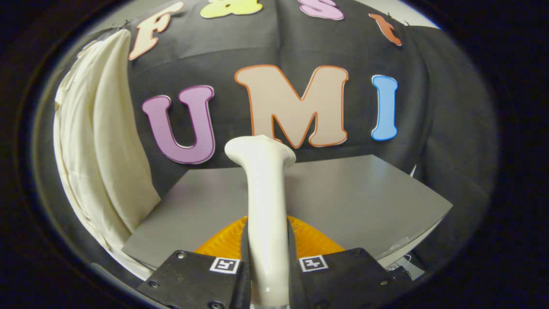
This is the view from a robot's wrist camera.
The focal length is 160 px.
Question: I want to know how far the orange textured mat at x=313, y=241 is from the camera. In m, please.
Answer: 0.093 metres

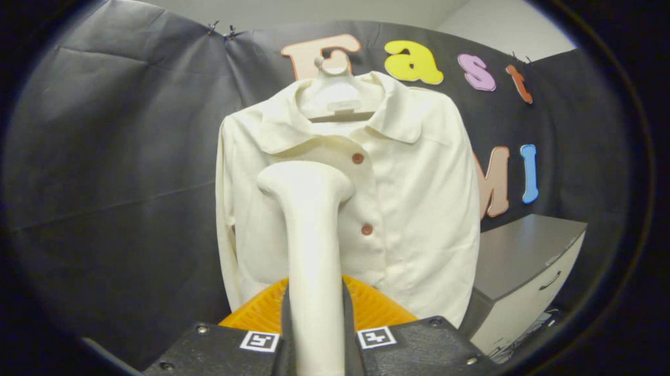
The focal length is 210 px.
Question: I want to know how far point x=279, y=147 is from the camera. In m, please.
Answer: 0.262 metres

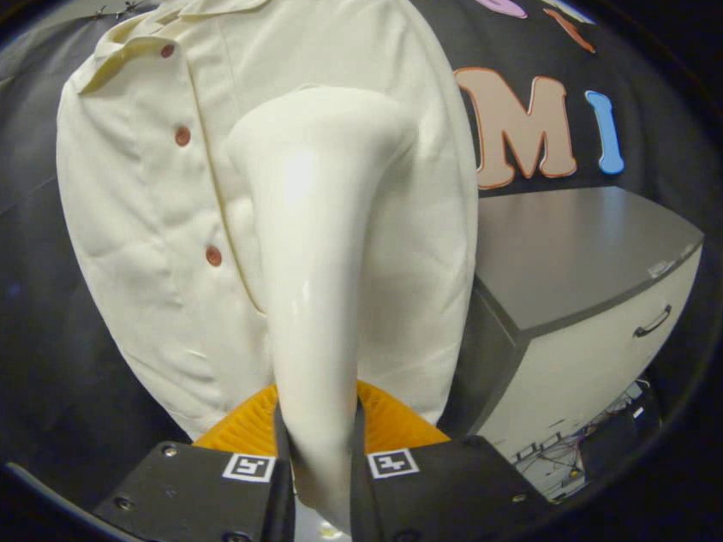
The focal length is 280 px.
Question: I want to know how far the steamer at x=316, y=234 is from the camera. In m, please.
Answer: 0.102 metres

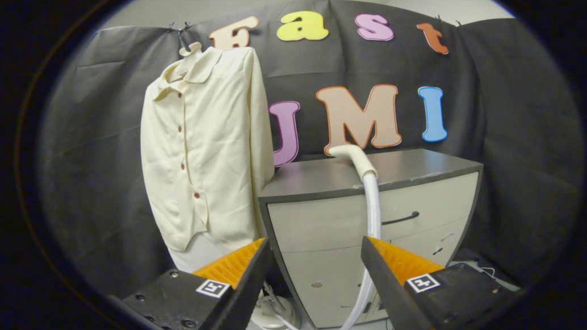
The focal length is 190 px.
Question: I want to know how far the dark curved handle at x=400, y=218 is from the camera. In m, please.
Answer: 0.346 metres

